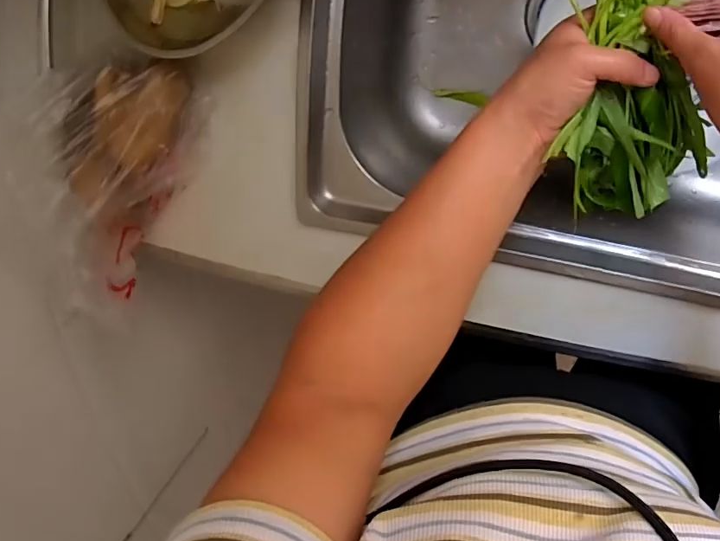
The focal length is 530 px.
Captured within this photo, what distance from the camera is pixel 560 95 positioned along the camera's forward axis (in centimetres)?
28.7

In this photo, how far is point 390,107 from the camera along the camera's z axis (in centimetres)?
55.6

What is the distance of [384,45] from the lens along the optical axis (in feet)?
1.729

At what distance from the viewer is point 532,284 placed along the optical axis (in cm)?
45.0

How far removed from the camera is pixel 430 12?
53.4 cm

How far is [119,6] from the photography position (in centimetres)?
42.9

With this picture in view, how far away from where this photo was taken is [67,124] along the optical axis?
0.457 meters

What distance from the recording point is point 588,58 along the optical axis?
0.268 metres

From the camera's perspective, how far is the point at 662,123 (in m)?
0.297
